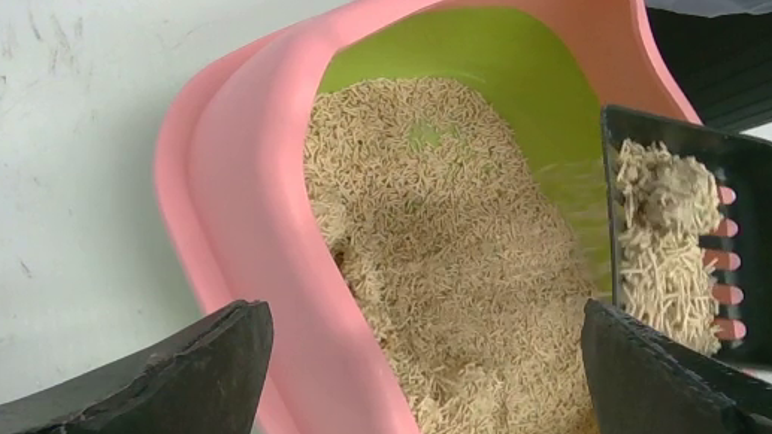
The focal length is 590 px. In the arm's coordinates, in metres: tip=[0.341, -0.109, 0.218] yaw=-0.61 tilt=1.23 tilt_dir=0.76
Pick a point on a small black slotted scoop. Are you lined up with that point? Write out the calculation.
Small black slotted scoop: at (765, 254)
Where the gripper would land, going straight down: (343, 338)
Offset right in the picture ≈ 0.182 m
Offset up in the picture ≈ 0.045 m
Picture right, in the arm's axes = (cos(yaw), sin(yaw)) = (cos(-0.61), sin(-0.61)) = (0.820, -0.573)
Picture up, in the arm's axes = (-sin(yaw), cos(yaw)) = (0.573, 0.820)
Move = offset right × picture right + offset up × picture up = 0.182 × (0.820, -0.573) + 0.045 × (0.573, 0.820) = (0.175, -0.067) m
Target = tip + move = (0.341, -0.109) + (0.175, -0.067) = (0.516, -0.176) m
Length of the move = √(0.175² + (-0.067)²) = 0.187 m
Lined up (within 0.02 m)? 0.187 ≥ 0.02, so no
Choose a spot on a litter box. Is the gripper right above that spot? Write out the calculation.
Litter box: at (548, 38)
Where the gripper would land, going straight down: (343, 338)
Offset right in the picture ≈ 0.139 m
Offset up in the picture ≈ 0.196 m
Picture right, in the arm's axes = (cos(yaw), sin(yaw)) = (cos(-0.61), sin(-0.61)) = (0.820, -0.573)
Picture up, in the arm's axes = (-sin(yaw), cos(yaw)) = (0.573, 0.820)
Move = offset right × picture right + offset up × picture up = 0.139 × (0.820, -0.573) + 0.196 × (0.573, 0.820) = (0.226, 0.081) m
Target = tip + move = (0.341, -0.109) + (0.226, 0.081) = (0.567, -0.028) m
Length of the move = √(0.226² + 0.081²) = 0.240 m
Lined up (within 0.02 m)? 0.240 ≥ 0.02, so no
